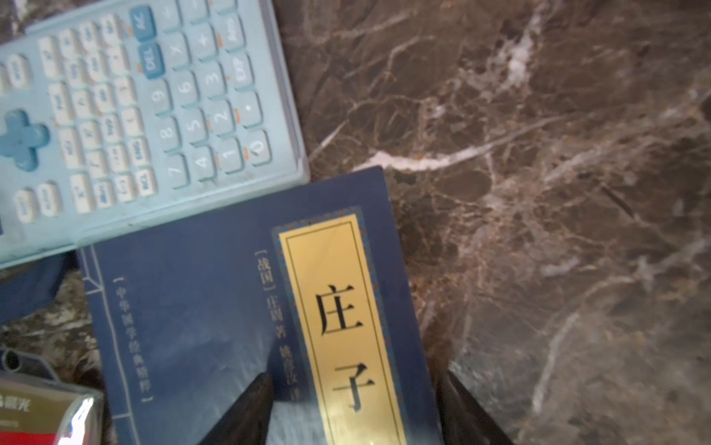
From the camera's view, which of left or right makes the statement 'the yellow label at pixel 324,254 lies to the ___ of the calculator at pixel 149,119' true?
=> Right
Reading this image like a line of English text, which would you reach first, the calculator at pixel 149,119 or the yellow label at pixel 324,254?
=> The calculator
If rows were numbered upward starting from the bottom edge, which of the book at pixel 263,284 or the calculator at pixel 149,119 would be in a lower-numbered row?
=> The book
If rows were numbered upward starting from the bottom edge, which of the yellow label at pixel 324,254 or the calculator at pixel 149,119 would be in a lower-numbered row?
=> The yellow label
